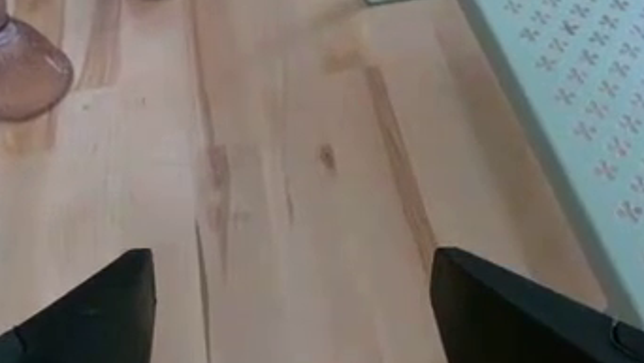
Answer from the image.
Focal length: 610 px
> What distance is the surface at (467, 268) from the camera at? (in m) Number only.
0.097
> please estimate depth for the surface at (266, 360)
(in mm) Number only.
309
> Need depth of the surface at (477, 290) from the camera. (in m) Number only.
0.092
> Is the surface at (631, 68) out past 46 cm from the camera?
nope
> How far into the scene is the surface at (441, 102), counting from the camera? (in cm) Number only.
40.2
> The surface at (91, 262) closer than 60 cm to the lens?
yep
